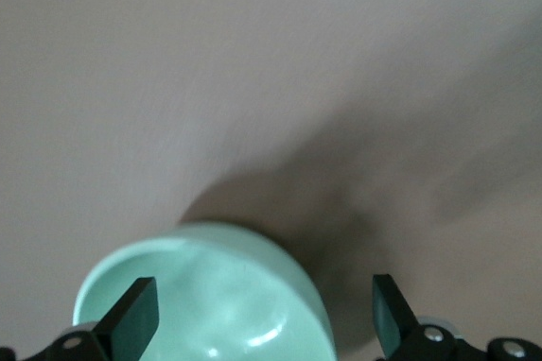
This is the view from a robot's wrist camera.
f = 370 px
**What's the forward offset of the green bowl at pixel [241, 308] from the fingertips along the tool axis? In cm, please.**
4.8 cm.

**What is the two-direction offset between the gripper axis and the green bowl at pixel [241, 308]? In cm, please.**
Left: 1.8 cm; down: 4.2 cm.

